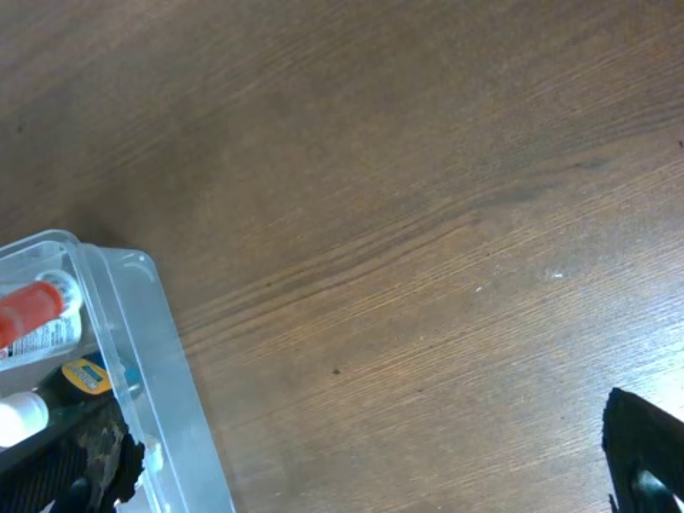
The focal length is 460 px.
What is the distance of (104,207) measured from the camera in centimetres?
40.6

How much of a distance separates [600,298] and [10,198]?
20.00 inches

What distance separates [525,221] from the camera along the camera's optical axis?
0.340 metres

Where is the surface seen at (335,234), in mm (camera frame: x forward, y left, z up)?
(367, 5, 17)

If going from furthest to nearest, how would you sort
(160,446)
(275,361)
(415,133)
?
(275,361) > (415,133) > (160,446)

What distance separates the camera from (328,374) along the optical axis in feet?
1.211

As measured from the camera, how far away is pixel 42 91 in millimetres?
418

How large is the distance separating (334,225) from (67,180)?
0.248 meters

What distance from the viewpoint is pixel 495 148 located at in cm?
34.3

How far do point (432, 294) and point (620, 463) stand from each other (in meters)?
0.272

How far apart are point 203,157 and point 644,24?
1.141 ft

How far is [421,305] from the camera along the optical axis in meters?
0.355

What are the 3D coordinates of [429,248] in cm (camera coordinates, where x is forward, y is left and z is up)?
(35.3, -6.7, 0.6)

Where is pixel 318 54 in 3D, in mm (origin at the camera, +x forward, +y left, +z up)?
(368, 19, 161)

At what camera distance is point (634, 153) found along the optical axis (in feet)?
1.067

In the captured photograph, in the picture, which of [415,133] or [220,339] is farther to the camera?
[220,339]

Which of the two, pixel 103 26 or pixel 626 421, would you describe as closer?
pixel 626 421

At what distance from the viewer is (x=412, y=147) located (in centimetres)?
35.5

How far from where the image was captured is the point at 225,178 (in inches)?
15.12

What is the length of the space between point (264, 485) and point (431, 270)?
224 mm

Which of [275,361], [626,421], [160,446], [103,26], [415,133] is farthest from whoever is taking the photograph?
[103,26]

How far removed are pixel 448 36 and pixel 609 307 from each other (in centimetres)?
23.4

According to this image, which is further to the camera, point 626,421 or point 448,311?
point 448,311
